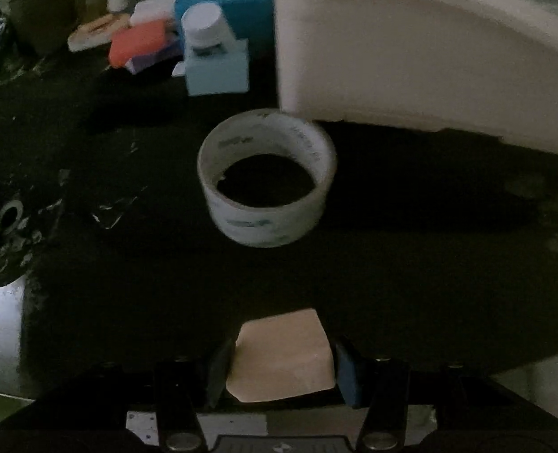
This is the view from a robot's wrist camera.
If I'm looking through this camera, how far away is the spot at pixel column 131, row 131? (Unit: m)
0.269 m.
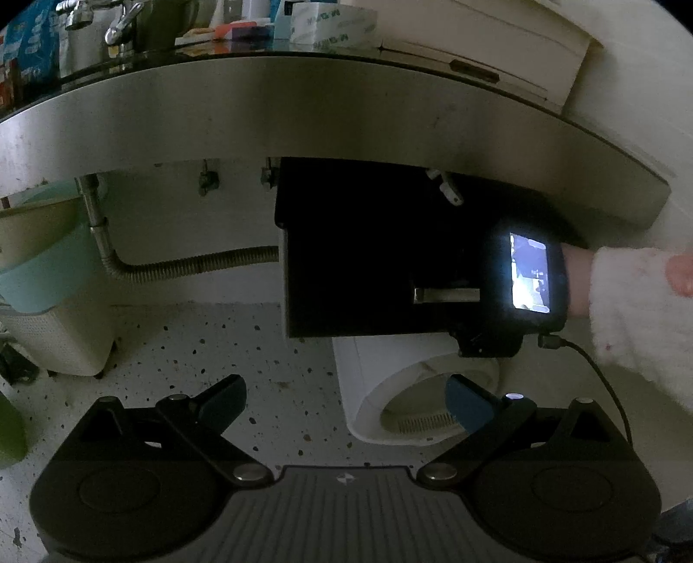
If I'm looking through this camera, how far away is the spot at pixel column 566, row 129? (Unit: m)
0.187 m.
